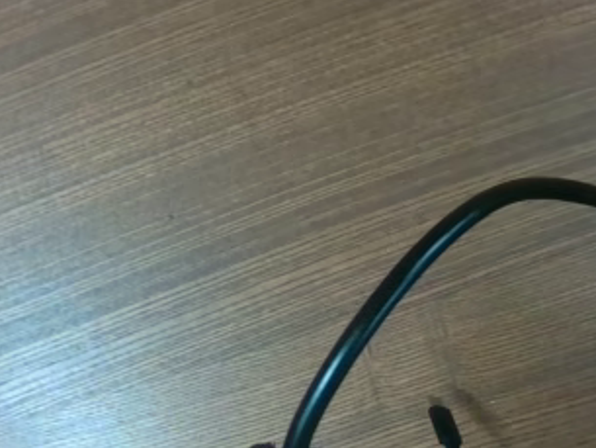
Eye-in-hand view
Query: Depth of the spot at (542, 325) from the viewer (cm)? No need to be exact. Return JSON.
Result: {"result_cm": 29}
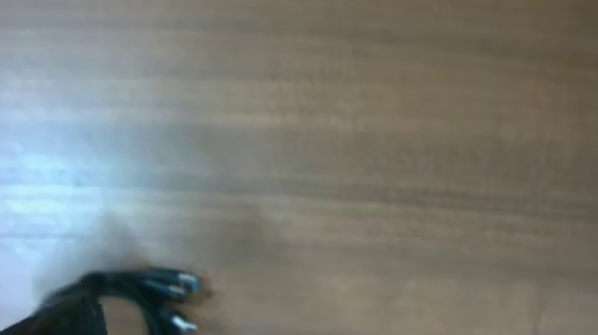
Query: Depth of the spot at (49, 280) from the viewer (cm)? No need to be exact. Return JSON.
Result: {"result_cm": 43}
